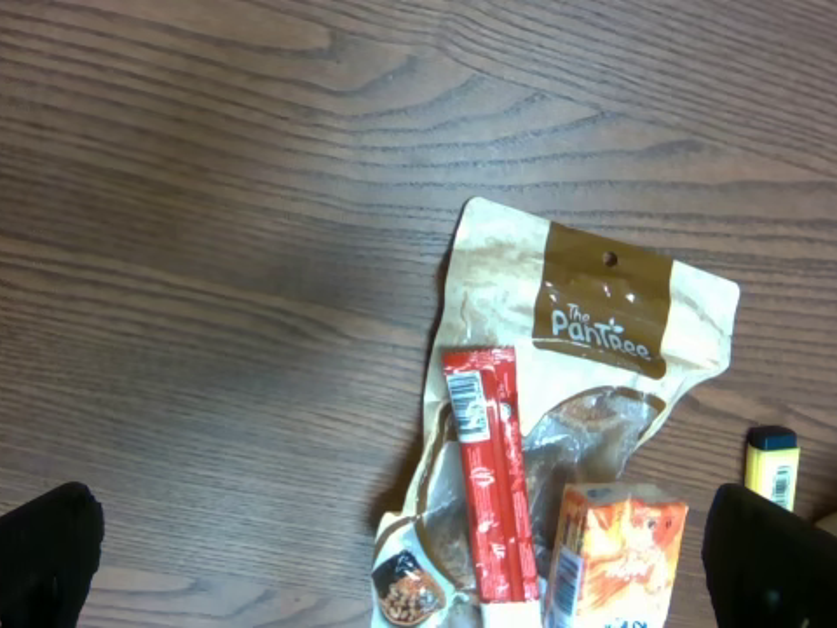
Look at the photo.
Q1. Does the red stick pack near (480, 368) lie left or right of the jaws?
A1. right

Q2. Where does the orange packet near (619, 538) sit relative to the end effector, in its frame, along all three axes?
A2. right 10.0 cm, down 12.6 cm and forward 11.0 cm

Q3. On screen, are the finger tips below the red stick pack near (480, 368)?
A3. yes

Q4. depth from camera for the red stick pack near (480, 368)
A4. 26.1 cm

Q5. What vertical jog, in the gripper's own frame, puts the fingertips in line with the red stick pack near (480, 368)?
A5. down 6.4 cm

